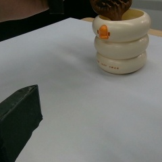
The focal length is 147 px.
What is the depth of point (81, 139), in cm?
18.5
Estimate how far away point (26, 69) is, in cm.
33.2
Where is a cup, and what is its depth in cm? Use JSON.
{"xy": [121, 43], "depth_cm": 24.5}
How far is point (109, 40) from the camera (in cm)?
24.4
